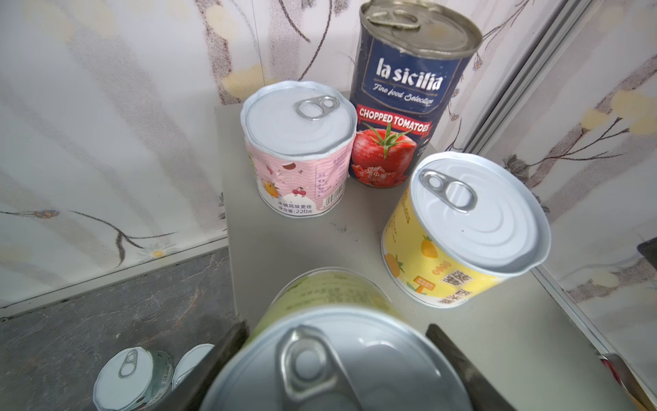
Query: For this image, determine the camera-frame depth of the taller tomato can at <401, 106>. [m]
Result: approx. 0.145 m
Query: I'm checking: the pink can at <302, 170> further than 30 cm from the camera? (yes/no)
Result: no
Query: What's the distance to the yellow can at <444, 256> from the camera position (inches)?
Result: approx. 4.5 in
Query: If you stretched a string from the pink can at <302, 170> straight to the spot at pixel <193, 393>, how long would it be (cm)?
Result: approx. 10.3 cm
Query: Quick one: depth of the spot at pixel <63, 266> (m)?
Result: approx. 0.430 m
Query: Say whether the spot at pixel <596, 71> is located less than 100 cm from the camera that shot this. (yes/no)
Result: yes
